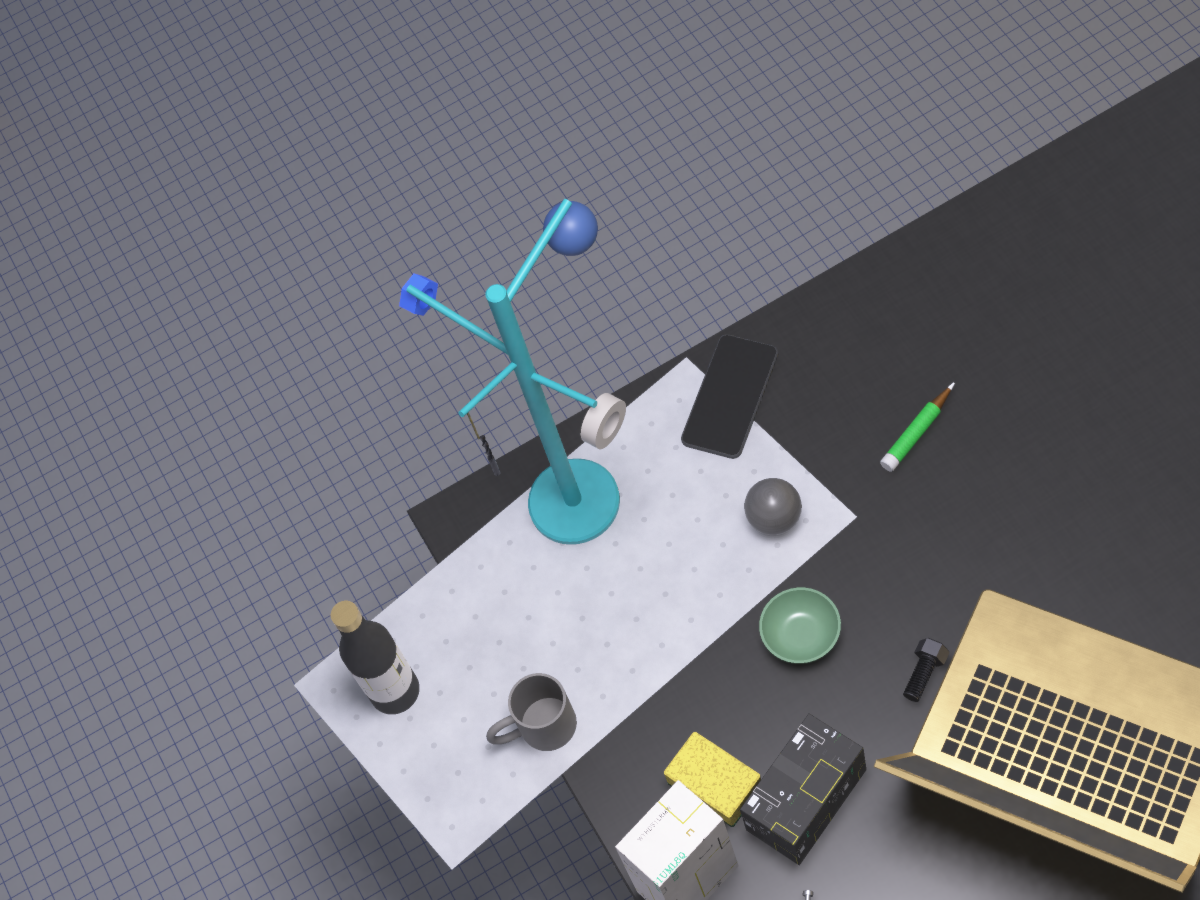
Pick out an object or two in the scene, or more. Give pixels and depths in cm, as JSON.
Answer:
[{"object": "box", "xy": [804, 789], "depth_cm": 238.4}, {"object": "bottle", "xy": [375, 660], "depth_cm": 244.8}]

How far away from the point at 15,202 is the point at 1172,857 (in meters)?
2.319

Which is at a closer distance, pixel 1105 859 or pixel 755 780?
pixel 1105 859

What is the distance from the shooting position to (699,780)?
8.022 feet

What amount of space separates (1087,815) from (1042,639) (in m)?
0.207

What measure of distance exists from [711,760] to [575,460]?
0.424 metres

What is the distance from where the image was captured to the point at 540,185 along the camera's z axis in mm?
3655

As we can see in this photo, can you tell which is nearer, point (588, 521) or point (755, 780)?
point (755, 780)

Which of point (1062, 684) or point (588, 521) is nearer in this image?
point (1062, 684)

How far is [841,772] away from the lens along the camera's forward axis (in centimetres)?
238.6

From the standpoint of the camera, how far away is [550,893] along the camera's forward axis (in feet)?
10.217

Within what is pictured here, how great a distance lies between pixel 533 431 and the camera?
11.319 ft

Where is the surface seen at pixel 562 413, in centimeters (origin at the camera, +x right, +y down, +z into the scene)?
(-5.8, -5.6, 345.7)

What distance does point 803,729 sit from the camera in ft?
7.921

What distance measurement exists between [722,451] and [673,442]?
63 mm

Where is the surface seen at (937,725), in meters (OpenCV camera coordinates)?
(0.372, 0.304, 2.460)

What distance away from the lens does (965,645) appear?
8.192 ft

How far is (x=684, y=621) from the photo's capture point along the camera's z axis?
8.445 ft
